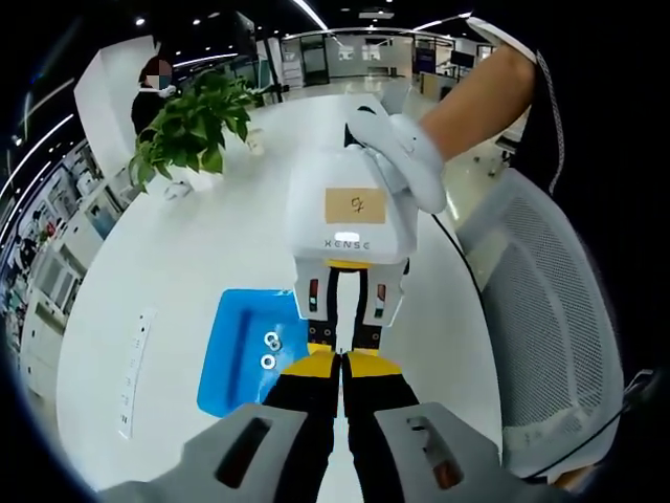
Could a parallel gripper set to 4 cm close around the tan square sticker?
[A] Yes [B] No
[A] Yes
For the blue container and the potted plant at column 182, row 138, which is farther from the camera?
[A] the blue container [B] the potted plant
[B] the potted plant
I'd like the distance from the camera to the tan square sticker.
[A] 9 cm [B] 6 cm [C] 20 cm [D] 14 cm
[A] 9 cm
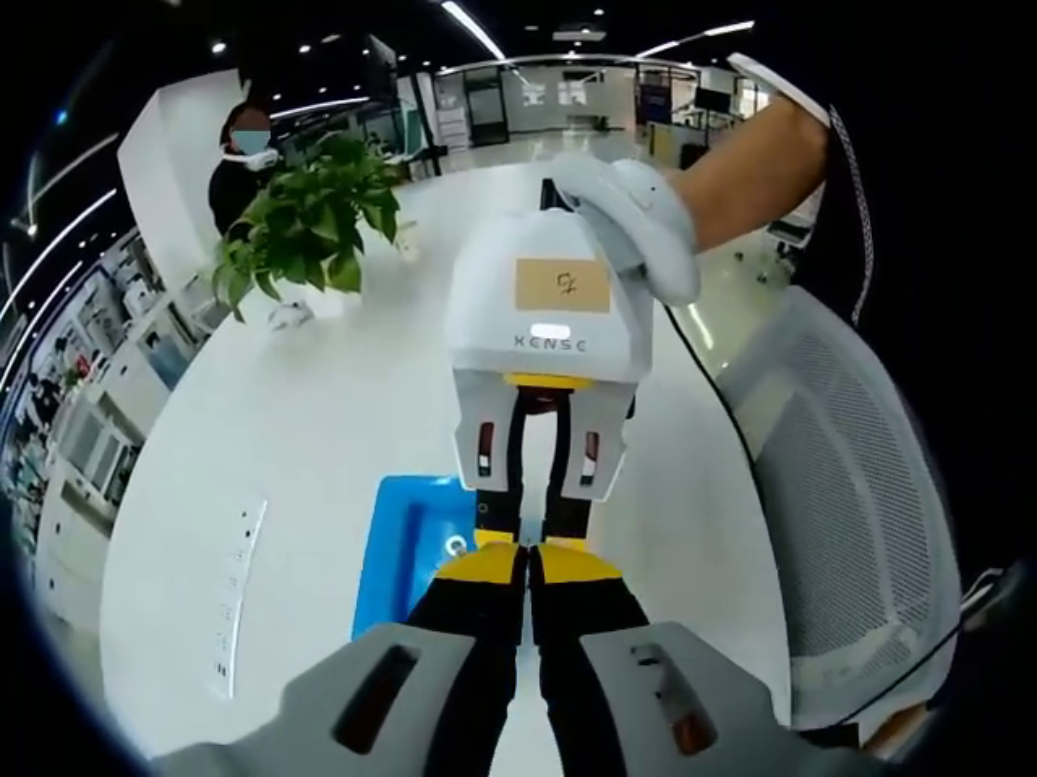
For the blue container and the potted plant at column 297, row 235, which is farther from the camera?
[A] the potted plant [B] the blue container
[A] the potted plant
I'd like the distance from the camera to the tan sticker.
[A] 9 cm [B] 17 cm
[A] 9 cm
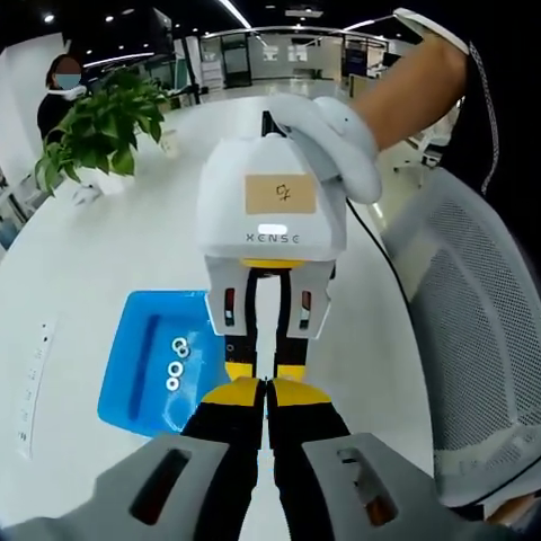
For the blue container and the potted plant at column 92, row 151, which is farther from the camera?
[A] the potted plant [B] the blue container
[A] the potted plant
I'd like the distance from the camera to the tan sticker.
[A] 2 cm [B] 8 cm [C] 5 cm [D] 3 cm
[B] 8 cm
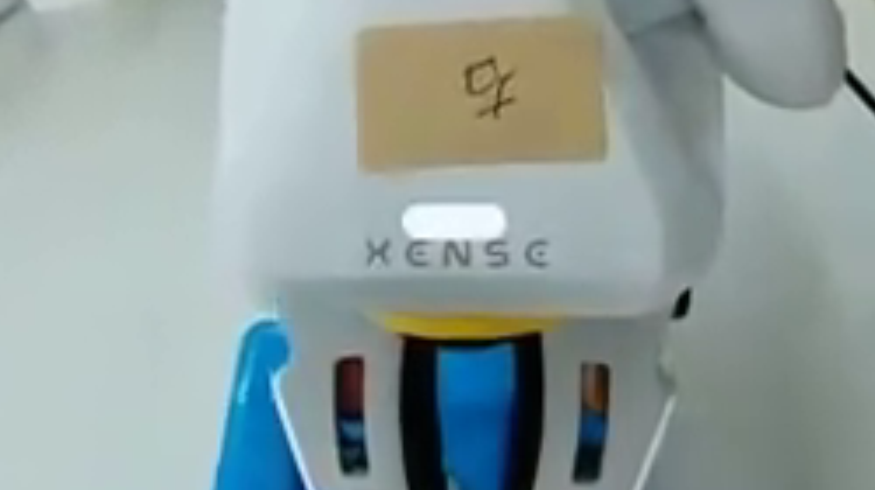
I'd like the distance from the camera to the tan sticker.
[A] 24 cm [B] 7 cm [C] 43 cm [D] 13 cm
[B] 7 cm
